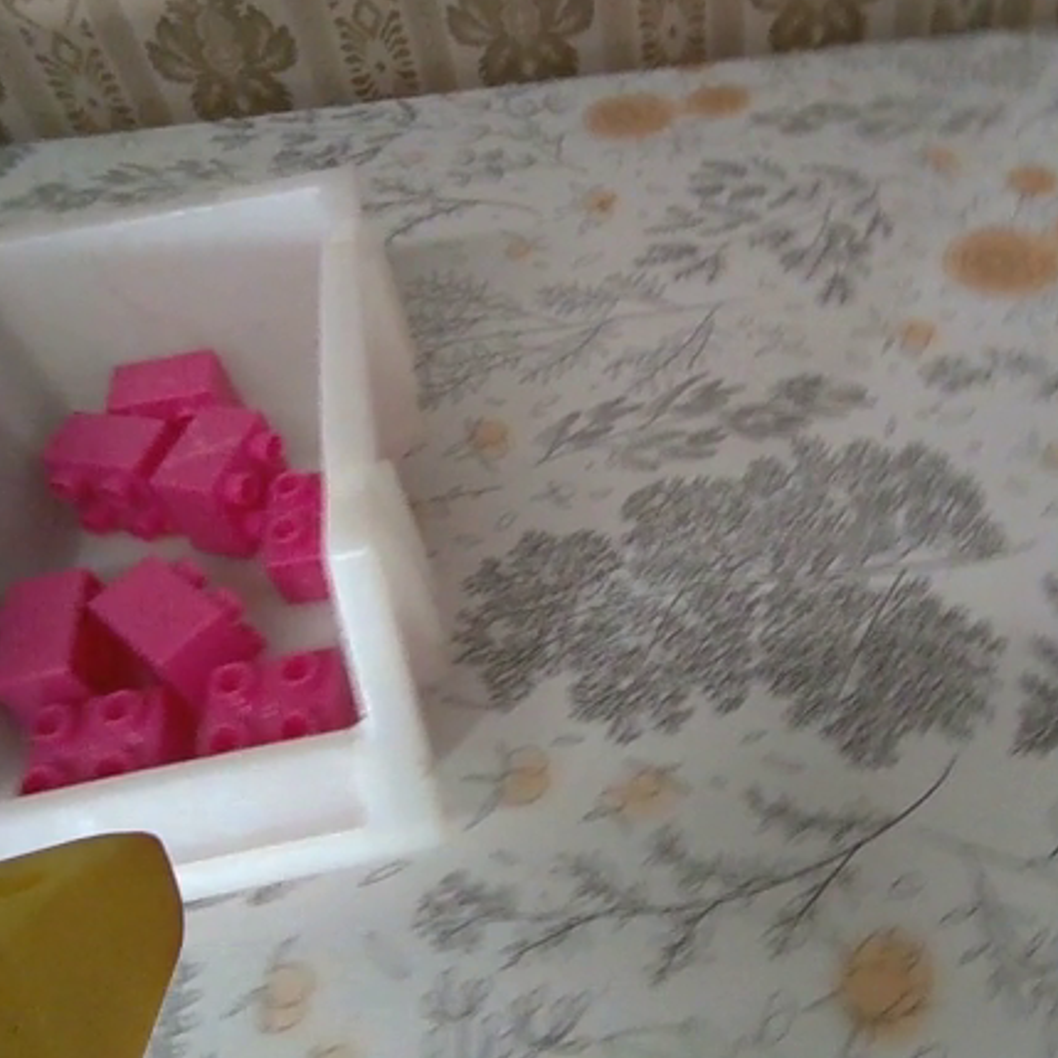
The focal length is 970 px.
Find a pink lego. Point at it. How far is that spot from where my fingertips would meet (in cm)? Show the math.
Where the fingertips would meet: at (655, 879), depth: about 9.3 cm
Pink lego: at (161, 388), depth: about 28.3 cm
Ahead = object depth - fingertip depth = 28.3 - 9.3 = 19.0 cm
Right of the fingertips: about -14.4 cm
Down from the fingertips: about -7.2 cm
Total distance = sqrt(ahead^2 + right^2 + down^2) = sqrt(19.0^2 + (-14.4)^2 + (-7.2)^2) = 24.9 cm
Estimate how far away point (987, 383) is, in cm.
30.9
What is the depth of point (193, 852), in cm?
19.2
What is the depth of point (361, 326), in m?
0.229
